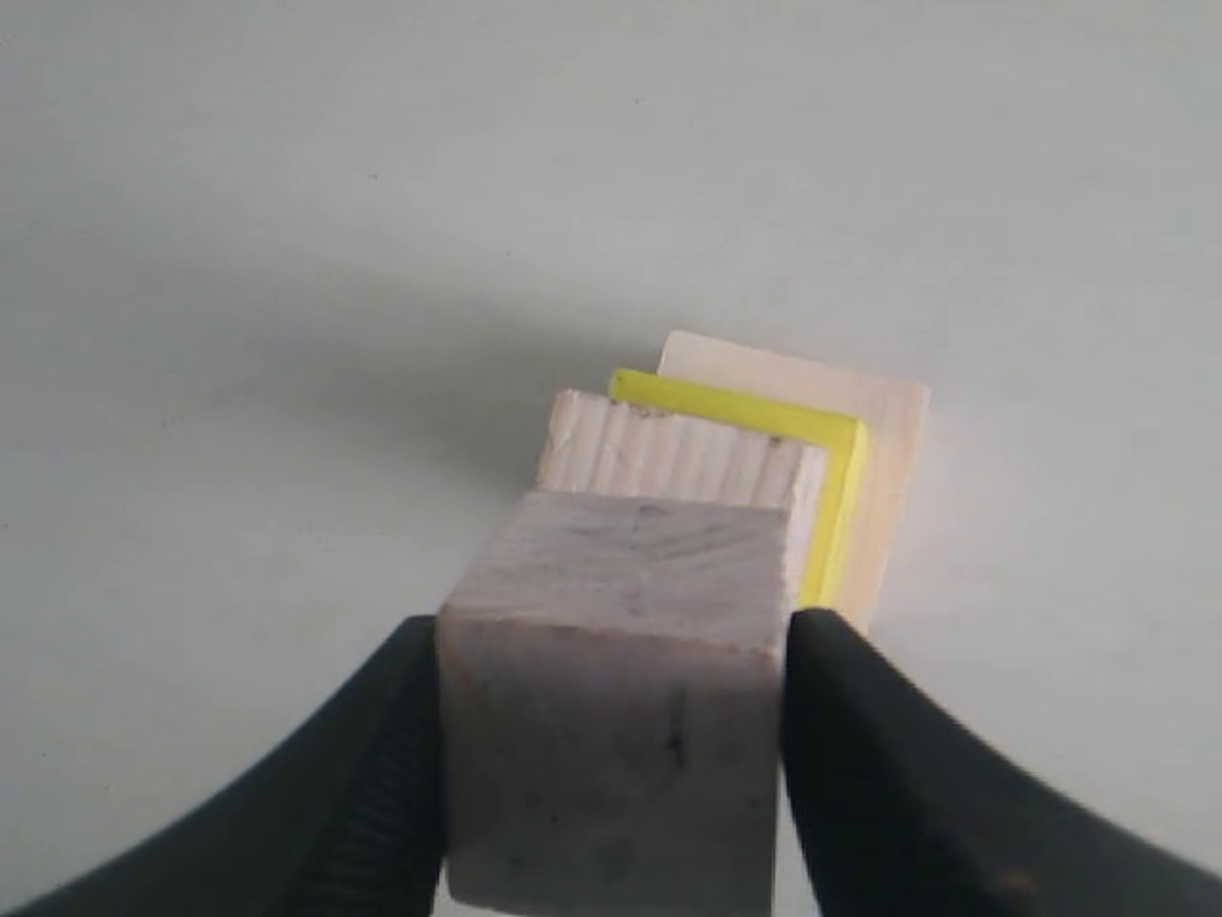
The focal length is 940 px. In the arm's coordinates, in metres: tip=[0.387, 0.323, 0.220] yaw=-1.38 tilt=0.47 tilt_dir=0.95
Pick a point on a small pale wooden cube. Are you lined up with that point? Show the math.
Small pale wooden cube: at (613, 631)
Where the gripper would land: (620, 686)
Gap right in the picture ≈ 0.006 m
Gap up in the picture ≈ 0.013 m
Picture right, in the arm's axes = (cos(yaw), sin(yaw)) = (cos(-1.38), sin(-1.38)) = (0.190, -0.982)
Picture up, in the arm's axes = (-sin(yaw), cos(yaw)) = (0.982, 0.190)
Move = gap right · picture right + gap up · picture up = 0.006 · (0.190, -0.982) + 0.013 · (0.982, 0.190) = (0.014, -0.003) m
Goal = tip + move = (0.387, 0.323) + (0.014, -0.003) = (0.401, 0.320) m
Length of the move = √(0.014² + (-0.003)²) = 0.014 m
Lined up (within 0.02 m)? 0.014 < 0.02, so yes
